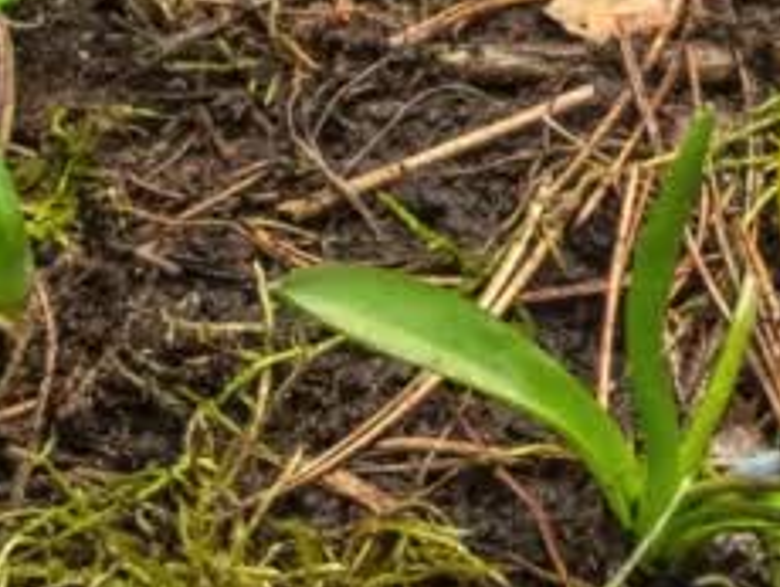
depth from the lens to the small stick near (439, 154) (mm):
565
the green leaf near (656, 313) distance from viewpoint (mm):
488
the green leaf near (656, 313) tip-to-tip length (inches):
2.4
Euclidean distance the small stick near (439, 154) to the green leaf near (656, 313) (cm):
9.0
